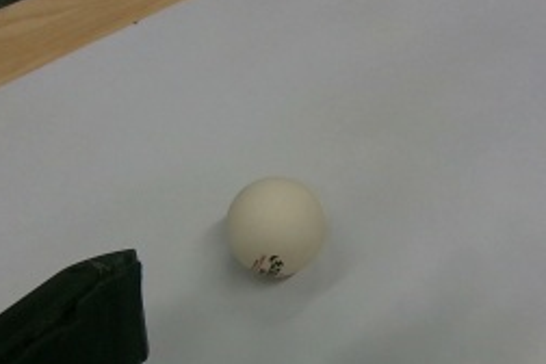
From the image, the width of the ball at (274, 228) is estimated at 40 mm.
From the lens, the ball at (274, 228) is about 176 mm away.
